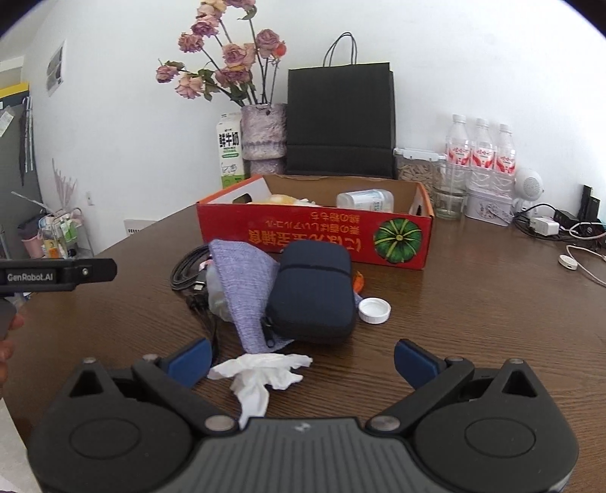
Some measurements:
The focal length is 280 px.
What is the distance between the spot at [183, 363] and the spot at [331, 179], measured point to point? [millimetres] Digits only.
497
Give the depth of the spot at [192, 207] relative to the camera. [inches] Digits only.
25.6
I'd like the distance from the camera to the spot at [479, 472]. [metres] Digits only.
0.035
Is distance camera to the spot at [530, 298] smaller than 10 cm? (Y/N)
N
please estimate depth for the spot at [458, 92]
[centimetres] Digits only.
50.5
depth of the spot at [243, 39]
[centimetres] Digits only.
61.5
